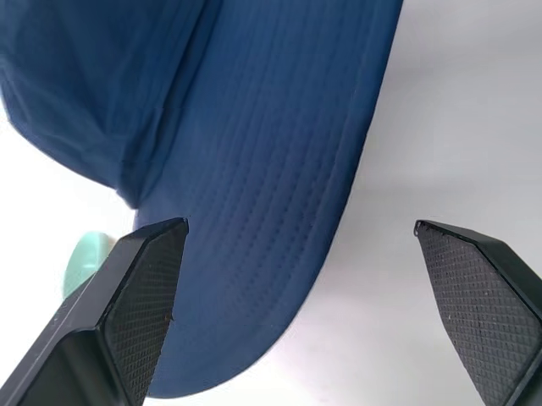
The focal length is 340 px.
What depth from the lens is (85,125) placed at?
0.185 m

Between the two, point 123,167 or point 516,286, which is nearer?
point 516,286

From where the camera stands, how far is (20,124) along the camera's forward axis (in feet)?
0.577

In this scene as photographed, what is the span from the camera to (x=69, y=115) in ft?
0.582

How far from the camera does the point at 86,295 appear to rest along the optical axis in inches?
2.44

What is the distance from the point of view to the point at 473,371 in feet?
0.248

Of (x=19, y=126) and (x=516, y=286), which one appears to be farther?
(x=19, y=126)

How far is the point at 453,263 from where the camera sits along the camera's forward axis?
8.3 cm

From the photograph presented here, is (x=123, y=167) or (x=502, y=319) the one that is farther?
(x=123, y=167)

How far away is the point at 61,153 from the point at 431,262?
206mm

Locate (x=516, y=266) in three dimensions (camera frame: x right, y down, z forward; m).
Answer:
(0.051, 0.013, 0.068)

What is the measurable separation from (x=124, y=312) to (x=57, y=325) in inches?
0.43

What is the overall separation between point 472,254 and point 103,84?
0.610 feet

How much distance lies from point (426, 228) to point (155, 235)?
2.92 inches

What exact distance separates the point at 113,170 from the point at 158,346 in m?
0.149

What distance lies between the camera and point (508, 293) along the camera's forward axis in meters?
0.065

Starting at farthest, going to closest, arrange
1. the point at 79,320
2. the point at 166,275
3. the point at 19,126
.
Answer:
the point at 19,126, the point at 166,275, the point at 79,320

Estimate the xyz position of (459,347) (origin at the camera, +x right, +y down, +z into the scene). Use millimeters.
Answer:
(47, 35, 81)

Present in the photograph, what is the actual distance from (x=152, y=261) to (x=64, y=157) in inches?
6.54

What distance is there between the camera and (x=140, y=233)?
80 mm

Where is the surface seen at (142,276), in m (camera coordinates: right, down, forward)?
(-0.026, 0.015, 0.068)

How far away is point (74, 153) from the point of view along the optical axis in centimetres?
19.9

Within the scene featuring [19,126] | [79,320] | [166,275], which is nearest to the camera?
[79,320]
